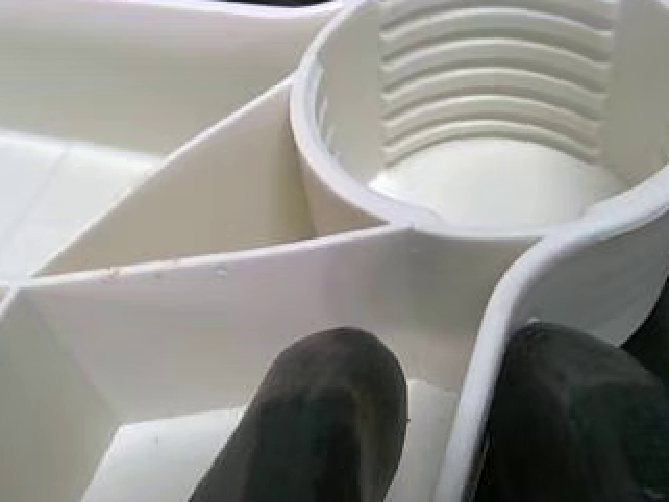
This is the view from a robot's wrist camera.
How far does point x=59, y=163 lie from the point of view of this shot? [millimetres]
176 millimetres or so.
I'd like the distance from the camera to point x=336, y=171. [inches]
Depth: 4.6 inches.
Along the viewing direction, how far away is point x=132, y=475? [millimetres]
Looks like 129 millimetres.
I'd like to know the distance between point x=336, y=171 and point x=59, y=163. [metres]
Roughly 0.083 metres.
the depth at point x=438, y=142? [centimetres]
Point x=438, y=142 sits about 14.8 centimetres away.
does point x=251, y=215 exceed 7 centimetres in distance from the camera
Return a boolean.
true
